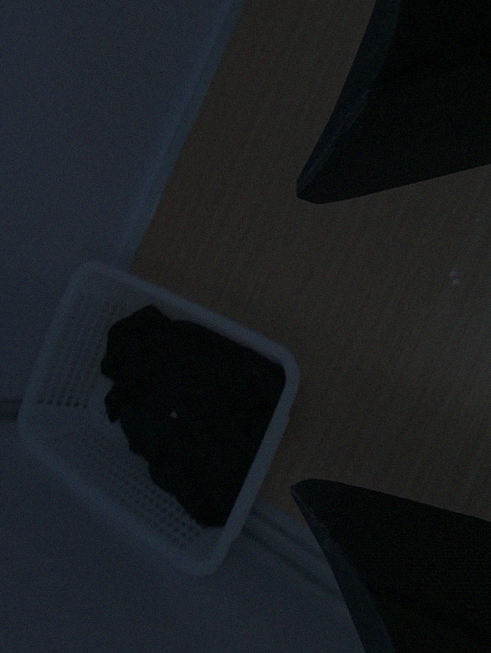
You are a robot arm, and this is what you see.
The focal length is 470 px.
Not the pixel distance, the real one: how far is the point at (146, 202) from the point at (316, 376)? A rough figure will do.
That's roughly 0.38 m.
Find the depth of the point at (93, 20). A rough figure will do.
The point at (93, 20) sits about 0.54 m away.
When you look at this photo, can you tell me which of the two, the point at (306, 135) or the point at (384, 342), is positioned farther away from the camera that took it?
It's the point at (306, 135).
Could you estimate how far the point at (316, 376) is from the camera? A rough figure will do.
I'd say 0.56 m.
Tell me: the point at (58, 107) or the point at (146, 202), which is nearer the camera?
The point at (58, 107) is nearer.
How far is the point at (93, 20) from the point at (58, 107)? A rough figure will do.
roughly 0.11 m
